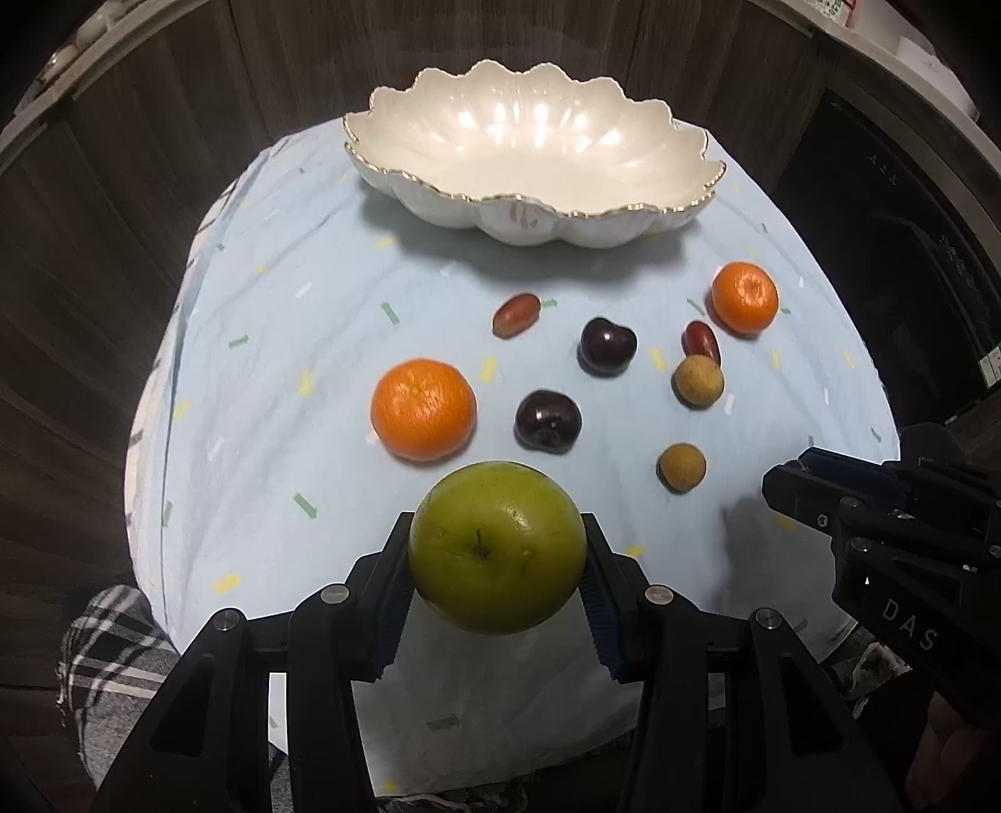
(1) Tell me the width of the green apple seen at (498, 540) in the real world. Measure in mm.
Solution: Close to 45 mm.
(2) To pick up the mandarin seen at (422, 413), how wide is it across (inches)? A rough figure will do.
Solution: 2 in, roughly.
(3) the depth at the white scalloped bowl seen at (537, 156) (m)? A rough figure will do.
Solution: Around 0.28 m.
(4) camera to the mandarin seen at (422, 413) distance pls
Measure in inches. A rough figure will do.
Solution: Depth: 6 in.
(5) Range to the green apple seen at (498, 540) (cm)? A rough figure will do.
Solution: It's about 9 cm away.
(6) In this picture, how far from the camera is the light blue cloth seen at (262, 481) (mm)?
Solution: 168 mm, roughly.
